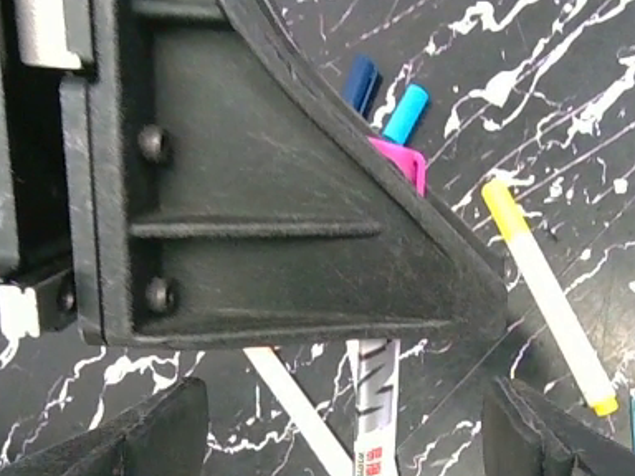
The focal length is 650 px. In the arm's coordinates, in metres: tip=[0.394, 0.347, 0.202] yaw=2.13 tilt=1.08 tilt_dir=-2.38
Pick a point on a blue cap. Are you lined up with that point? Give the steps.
Blue cap: at (409, 109)
Going straight down, the gripper lands at: (356, 389)
Gap right in the picture ≈ -0.032 m (as if seen from straight overhead; perspective puts the point's pixel right of the landing spot)
Gap up in the picture ≈ 0.152 m
Picture right, in the arm's axes = (cos(yaw), sin(yaw)) = (cos(2.13), sin(2.13)) = (-0.531, 0.848)
Picture up, in the arm's axes = (-sin(yaw), cos(yaw)) = (-0.848, -0.531)
Move = gap right × picture right + gap up × picture up = -0.032 × (-0.531, 0.848) + 0.152 × (-0.848, -0.531) = (-0.112, -0.108) m
Target = tip + move = (0.394, 0.347) + (-0.112, -0.108) = (0.282, 0.239) m
Distance to move = √((-0.112)² + (-0.108)²) = 0.156 m
Lined up (within 0.02 m)? 0.156 ≥ 0.02, so no
